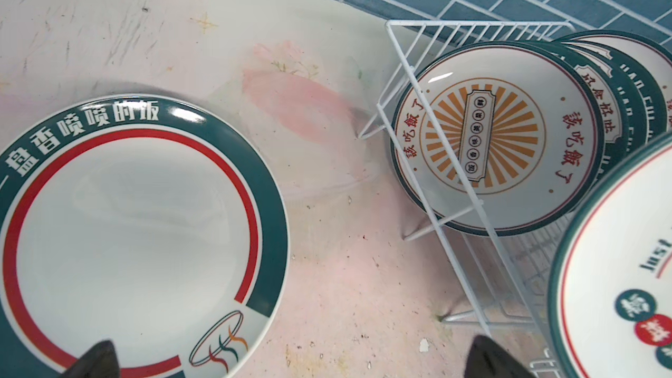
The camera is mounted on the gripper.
Measured against the claw, the plate @ (x=119, y=236) lies left.
The axial distance from the jaws to the plate @ (x=119, y=236) is 0.140 meters.
